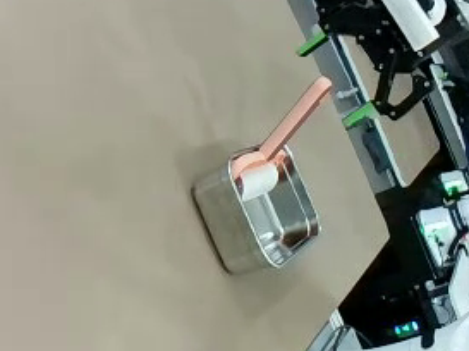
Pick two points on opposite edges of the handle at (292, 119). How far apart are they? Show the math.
Real size: about 10.9 cm
Edge pixels: (262, 155), (327, 80)
Size in pixels = sqrt((327 - 262)^2 + (155 - 80)^2) = 99 px
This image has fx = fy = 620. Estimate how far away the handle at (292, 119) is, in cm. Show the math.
Distance from the camera = focal length * real size / size in pixels = 620 * 10.9 / 99 = 68.3 cm
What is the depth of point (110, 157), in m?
0.545
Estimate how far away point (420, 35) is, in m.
0.542
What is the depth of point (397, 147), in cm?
217.0
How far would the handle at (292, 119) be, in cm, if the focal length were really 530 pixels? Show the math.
Distance from the camera = focal length * real size / size in pixels = 530 * 10.9 / 99 = 58.4 cm
